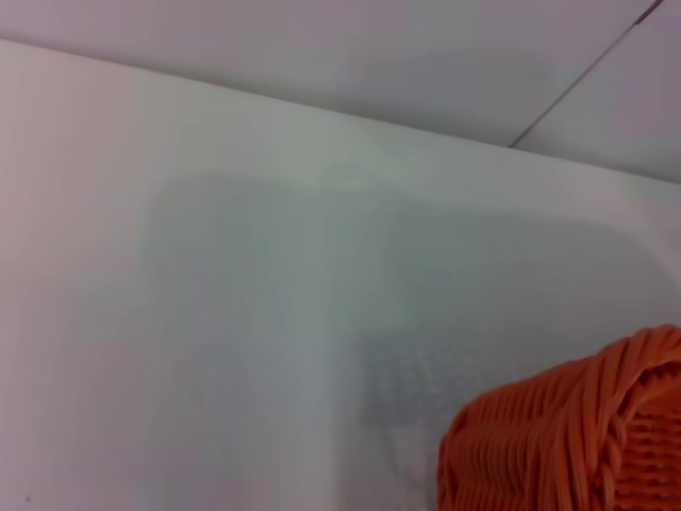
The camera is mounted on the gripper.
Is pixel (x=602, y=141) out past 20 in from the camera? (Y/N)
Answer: N
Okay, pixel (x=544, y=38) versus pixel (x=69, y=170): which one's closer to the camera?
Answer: pixel (x=69, y=170)
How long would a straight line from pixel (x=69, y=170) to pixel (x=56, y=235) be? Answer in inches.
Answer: approximately 1.3 in
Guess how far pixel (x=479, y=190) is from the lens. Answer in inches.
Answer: approximately 14.9 in
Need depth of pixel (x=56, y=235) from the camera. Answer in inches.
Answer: approximately 10.4 in
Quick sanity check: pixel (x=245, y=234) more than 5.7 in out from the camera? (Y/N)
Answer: Y
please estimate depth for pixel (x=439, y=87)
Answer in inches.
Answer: approximately 14.2 in
